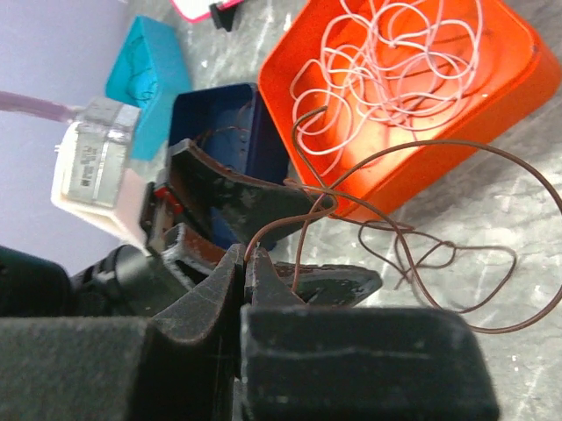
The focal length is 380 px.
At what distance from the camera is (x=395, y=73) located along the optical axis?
0.33 meters

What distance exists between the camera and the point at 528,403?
0.841 feet

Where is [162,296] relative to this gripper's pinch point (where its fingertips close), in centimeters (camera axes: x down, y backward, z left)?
(2.9, -5.9, 5.3)

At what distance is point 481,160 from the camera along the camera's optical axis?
0.28m

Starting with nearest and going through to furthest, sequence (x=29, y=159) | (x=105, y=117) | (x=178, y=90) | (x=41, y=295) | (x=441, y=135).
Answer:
(x=105, y=117)
(x=41, y=295)
(x=441, y=135)
(x=178, y=90)
(x=29, y=159)

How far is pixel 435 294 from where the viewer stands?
0.997ft

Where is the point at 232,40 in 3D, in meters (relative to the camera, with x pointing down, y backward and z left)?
(-0.235, -0.523, 0.068)

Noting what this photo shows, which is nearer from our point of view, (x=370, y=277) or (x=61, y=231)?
(x=370, y=277)

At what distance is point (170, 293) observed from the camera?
20.8 centimetres

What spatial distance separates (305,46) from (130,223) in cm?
27.6

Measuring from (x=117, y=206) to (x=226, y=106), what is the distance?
368mm

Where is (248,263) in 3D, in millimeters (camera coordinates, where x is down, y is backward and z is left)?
(17, -121, 10)

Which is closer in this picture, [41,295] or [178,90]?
[41,295]

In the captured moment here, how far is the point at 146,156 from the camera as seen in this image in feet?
2.20

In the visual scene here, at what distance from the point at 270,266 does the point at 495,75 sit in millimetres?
250

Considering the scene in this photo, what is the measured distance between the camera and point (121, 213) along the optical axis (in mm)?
178

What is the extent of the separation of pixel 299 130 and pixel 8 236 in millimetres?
598

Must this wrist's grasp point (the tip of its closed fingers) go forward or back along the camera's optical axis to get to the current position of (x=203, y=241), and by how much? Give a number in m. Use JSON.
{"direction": "forward", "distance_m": 0.026}

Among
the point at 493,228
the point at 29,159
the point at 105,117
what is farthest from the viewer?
the point at 29,159

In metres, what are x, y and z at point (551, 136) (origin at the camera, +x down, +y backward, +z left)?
(-0.049, -0.255, -0.177)

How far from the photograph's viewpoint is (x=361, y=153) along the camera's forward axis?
0.36 m

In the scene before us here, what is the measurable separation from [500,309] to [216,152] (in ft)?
1.27

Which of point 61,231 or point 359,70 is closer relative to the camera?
point 359,70

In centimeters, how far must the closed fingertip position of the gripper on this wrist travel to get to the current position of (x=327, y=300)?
8.0

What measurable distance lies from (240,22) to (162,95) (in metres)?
0.16

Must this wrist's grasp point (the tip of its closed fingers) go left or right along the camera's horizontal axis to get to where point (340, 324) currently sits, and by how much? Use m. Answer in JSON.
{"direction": "right", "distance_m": 0.017}

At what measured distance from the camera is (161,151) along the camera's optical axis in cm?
66.2
